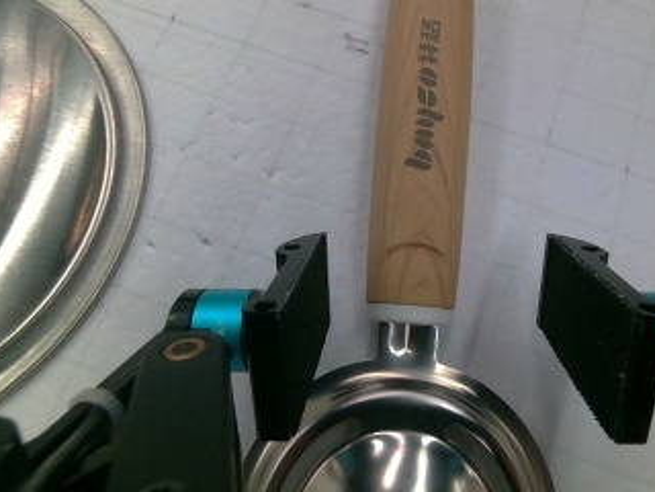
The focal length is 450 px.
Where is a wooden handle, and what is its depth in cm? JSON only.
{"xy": [424, 105], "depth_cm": 10.6}
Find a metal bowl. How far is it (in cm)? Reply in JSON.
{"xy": [50, 117], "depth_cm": 12.0}
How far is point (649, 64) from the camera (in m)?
0.139
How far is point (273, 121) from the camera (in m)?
0.128
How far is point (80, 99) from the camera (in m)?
0.122
